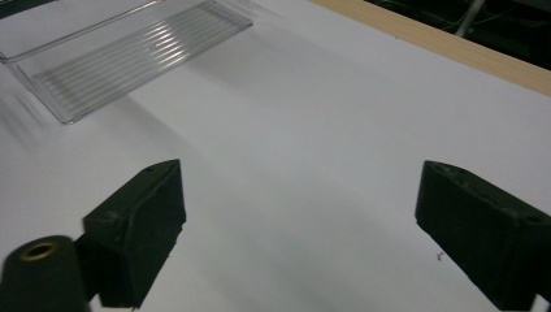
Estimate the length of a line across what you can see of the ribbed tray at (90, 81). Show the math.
True size ≈ 24.5 cm
Edges: (47, 101), (241, 17)
Apparent size = √((241 − 47)² + (101 − 17)²) = 211 px
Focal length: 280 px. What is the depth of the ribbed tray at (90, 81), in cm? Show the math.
Depth = focal length × true size / apparent size = 280 × 24.5 / 211 = 32.5 cm
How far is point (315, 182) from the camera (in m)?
0.231
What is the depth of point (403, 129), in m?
0.266
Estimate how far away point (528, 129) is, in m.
0.266
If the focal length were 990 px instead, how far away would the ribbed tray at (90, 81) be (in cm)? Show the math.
Depth = focal length × true size / apparent size = 990 × 24.5 / 211 = 115.0 cm
